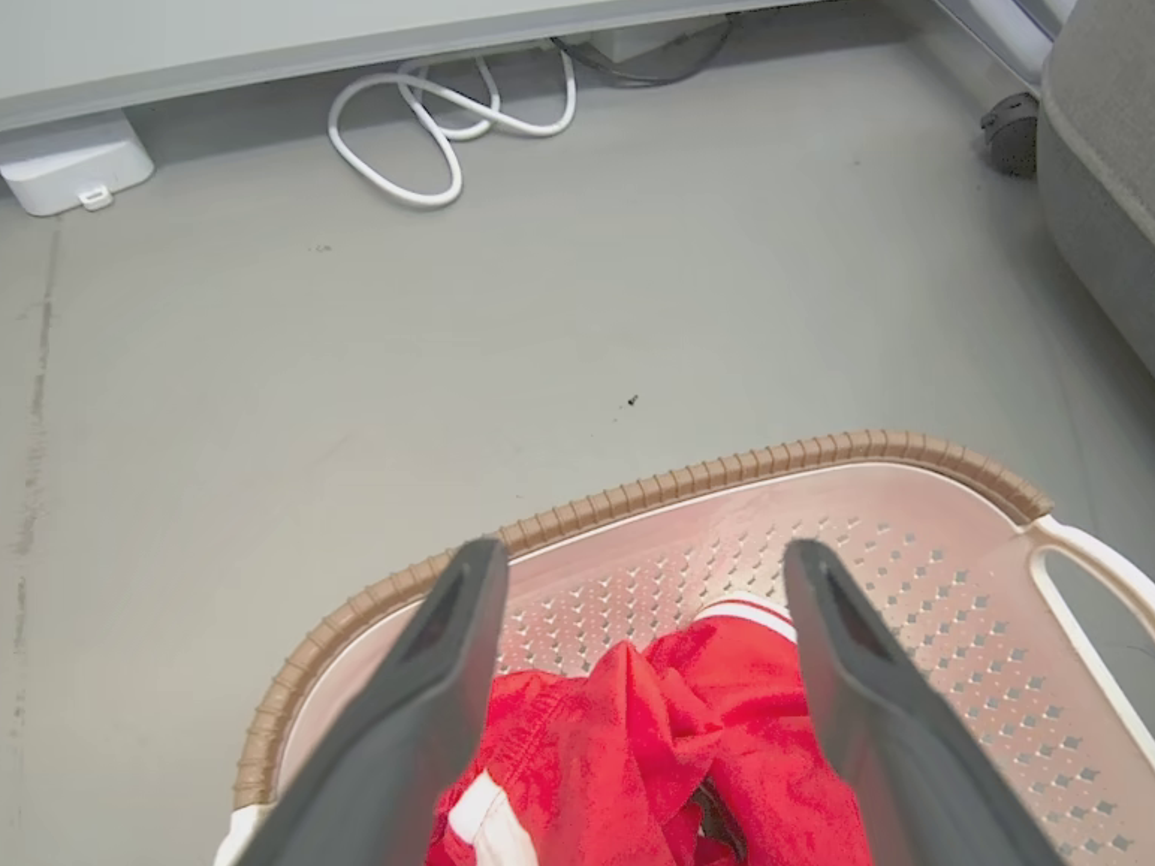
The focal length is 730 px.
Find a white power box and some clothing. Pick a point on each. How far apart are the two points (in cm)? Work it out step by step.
White power box: pixel (66, 159), depth ≈ 48.3 cm
Clothing: pixel (641, 845), depth ≈ 20.4 cm
Difference in the image plane ≈ 52.9 cm
Depth difference = 48.3 - 20.4 = 27.9 cm
Total distance = √(difference in the image plane² + depth difference²) = √(52.9² + 27.9²) = 59.8 cm
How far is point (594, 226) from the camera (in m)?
0.529
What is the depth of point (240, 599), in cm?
38.4
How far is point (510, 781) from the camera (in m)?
0.237
